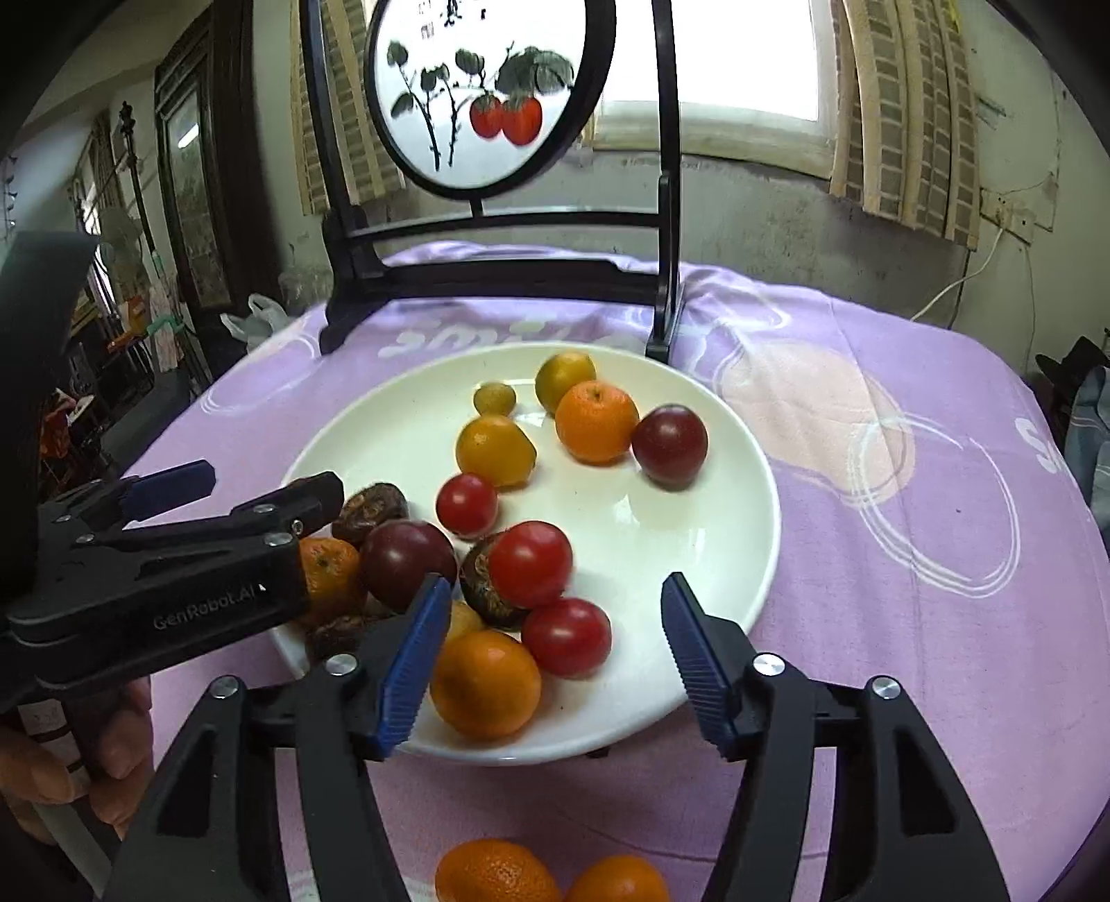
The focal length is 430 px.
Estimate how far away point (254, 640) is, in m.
0.171
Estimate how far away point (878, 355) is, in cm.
28.5
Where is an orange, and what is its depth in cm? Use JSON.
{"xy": [595, 418], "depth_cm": 21.8}
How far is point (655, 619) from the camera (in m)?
0.167
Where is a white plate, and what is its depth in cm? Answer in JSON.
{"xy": [630, 531], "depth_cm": 20.4}
